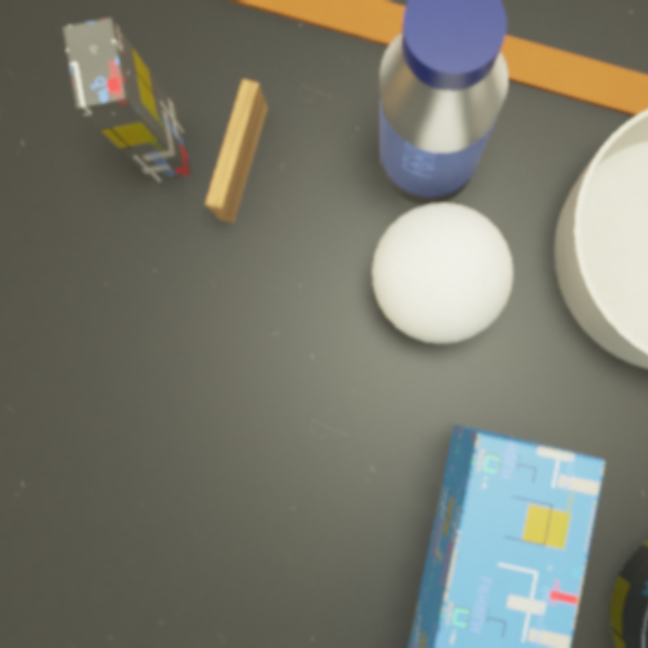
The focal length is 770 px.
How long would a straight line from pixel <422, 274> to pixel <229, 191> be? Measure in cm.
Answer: ~9.4 centimetres.
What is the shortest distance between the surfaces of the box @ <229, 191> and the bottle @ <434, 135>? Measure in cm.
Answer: ~5.4 centimetres.
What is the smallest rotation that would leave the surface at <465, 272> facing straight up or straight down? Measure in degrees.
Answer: ~16 deg.
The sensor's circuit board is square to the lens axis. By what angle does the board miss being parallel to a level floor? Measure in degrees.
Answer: ~7 deg.
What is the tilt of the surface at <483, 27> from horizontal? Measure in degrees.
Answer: ~0 deg.
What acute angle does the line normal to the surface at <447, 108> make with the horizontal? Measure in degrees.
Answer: ~19 deg.
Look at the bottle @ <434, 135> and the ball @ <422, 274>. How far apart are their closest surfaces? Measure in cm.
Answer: ~0.7 centimetres.
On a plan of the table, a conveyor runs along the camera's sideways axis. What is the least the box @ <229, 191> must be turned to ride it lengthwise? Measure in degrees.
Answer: ~74 deg.
